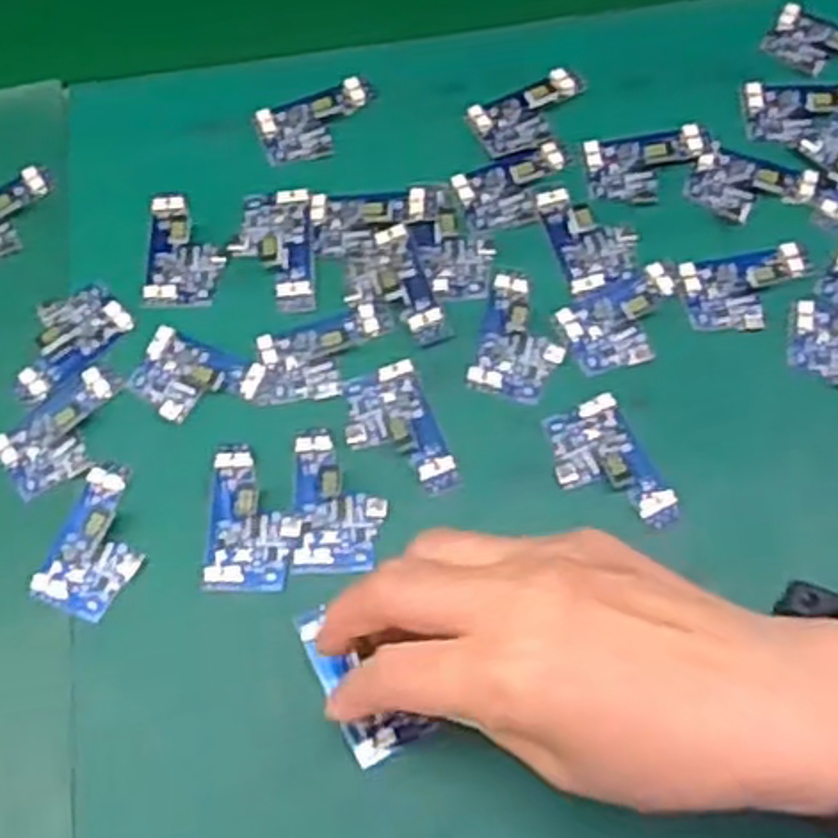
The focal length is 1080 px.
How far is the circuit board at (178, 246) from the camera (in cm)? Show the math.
Edges: (183, 195), (183, 307)
True span: about 5.1 cm
Span in the image = 307 - 195 = 112 px
Depth = focal length * true span / span in the image = 1080 * 5.1 / 112 = 49.2 cm
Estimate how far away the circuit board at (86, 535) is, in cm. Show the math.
Edges: (125, 472), (53, 609)
True span: about 6.1 cm
Span in the image = sqrt((125 - 53)^2 + (609 - 472)^2) = 155 px
Depth = focal length * true span / span in the image = 1080 * 6.1 / 155 = 42.5 cm
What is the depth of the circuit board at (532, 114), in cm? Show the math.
Edges: (472, 134), (584, 84)
True span: about 5.8 cm
Span in the image = sqrt((584 - 472)^2 + (134 - 84)^2) = 123 px
Depth = focal length * true span / span in the image = 1080 * 5.8 / 123 = 50.9 cm
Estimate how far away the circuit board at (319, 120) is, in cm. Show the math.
Edges: (255, 133), (372, 91)
True span: about 5.9 cm
Span in the image = sqrt((372 - 255)^2 + (133 - 91)^2) = 124 px
Depth = focal length * true span / span in the image = 1080 * 5.9 / 124 = 51.4 cm
